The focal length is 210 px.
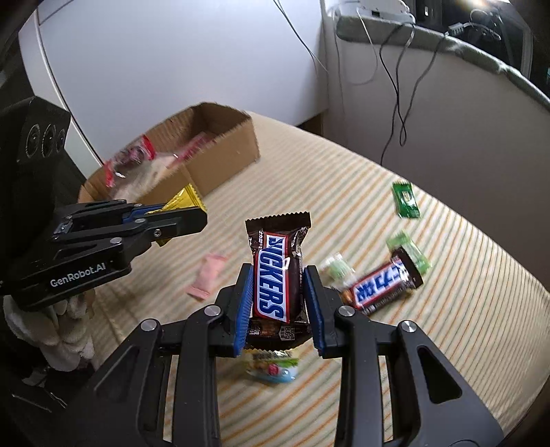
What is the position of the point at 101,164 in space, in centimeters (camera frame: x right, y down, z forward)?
(-31.1, -9.5, 27.5)

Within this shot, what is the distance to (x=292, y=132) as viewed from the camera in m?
0.312

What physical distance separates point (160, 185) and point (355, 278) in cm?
20.0

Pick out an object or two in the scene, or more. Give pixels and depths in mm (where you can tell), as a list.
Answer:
- striped cloth [344,206]: 213 mm
- colourful packet [272,368]: 121 mm
- pink packet [206,279]: 185 mm
- green packet [406,199]: 200 mm
- gold candy [184,203]
- box [223,162]: 239 mm

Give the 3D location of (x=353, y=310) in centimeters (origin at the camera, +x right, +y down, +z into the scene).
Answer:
(3.1, 3.8, 7.5)

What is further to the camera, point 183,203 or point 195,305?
point 195,305

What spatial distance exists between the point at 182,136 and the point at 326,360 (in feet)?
1.253

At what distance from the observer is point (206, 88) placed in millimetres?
343

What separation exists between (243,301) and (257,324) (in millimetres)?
26

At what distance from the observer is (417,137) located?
0.420 metres

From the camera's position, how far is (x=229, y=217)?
0.228 meters

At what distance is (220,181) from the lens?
0.832 ft

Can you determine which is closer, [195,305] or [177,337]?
[177,337]

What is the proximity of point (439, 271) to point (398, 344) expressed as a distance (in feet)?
0.470

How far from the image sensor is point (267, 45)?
1.172 feet

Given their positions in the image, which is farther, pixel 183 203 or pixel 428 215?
pixel 428 215

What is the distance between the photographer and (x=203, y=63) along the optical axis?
30.4cm

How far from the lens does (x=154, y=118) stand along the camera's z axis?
30.9cm
